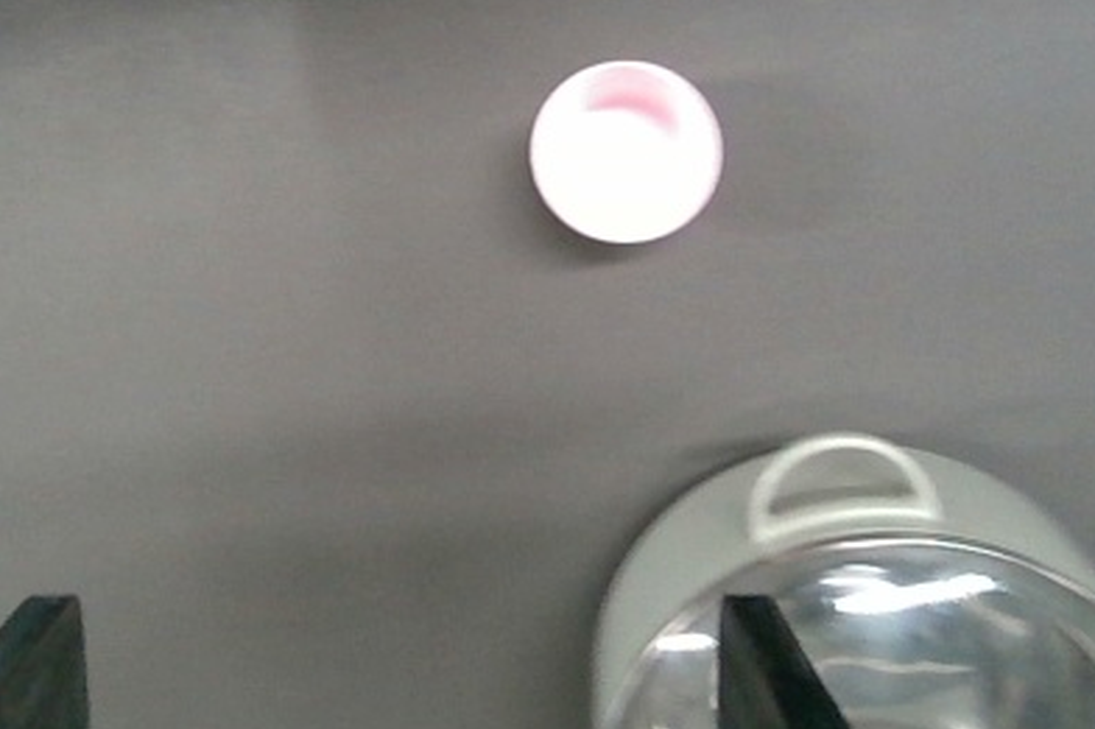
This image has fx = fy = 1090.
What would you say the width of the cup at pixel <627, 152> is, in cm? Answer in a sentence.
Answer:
Width-wise, the cup at pixel <627, 152> comes in at 9.0 cm.
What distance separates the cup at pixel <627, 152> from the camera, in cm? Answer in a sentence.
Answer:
The cup at pixel <627, 152> has a depth from the camera of 52.2 cm.
